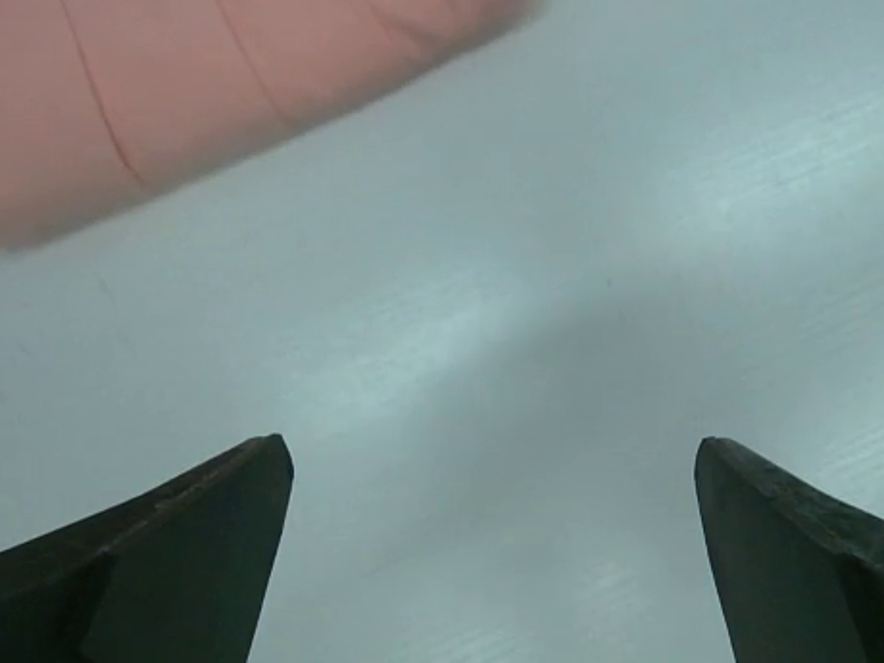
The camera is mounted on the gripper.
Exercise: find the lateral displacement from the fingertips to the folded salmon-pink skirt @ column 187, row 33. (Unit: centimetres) 11.6 cm to the left or so.
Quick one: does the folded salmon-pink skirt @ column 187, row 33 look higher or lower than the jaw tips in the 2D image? The folded salmon-pink skirt @ column 187, row 33 is higher in the 2D image.
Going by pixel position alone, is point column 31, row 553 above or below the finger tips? Point column 31, row 553 appears below the finger tips in the image.
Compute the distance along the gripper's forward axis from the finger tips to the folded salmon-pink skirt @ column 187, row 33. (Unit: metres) The folded salmon-pink skirt @ column 187, row 33: 0.187 m.
